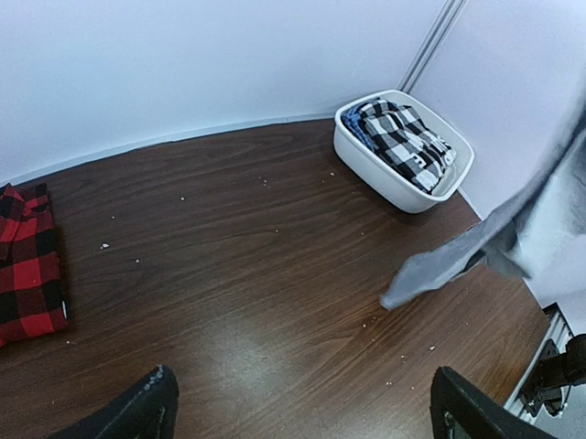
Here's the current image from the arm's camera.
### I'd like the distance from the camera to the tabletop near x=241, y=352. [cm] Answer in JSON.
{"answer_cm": 34.7}

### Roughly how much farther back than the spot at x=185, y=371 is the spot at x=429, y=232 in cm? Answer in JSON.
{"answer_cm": 25.4}

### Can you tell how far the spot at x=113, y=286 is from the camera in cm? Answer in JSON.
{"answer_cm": 34.1}

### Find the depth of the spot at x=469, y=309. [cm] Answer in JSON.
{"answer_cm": 49.0}

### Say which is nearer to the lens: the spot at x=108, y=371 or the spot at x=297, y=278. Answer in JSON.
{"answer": "spot at x=108, y=371"}

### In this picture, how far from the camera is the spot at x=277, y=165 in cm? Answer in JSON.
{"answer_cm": 54.6}

